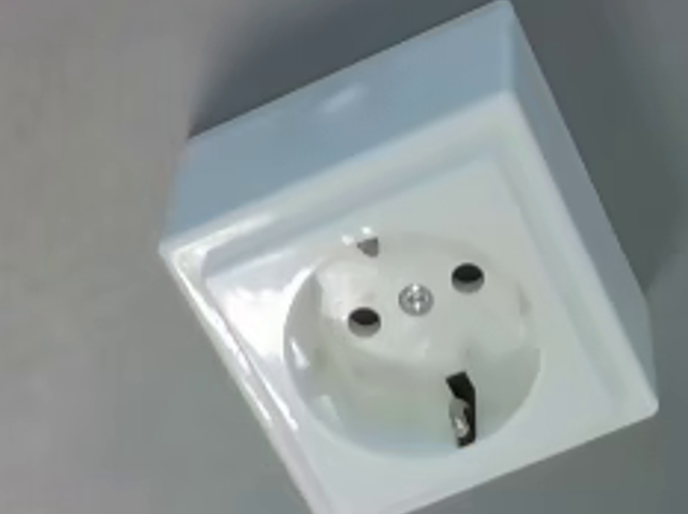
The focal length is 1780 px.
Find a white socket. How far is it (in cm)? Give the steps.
Location: (391, 249)
Opposite edges: (316, 86), (492, 476)
Apparent size = sqrt((492 - 316)^2 + (476 - 86)^2) = 428 px
True size ≈ 7.3 cm
Distance from the camera = focal length * true size / apparent size = 1780 * 7.3 / 428 = 30.4 cm
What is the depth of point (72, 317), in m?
0.332
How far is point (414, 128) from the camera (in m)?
0.271
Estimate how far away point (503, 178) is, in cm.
26.8
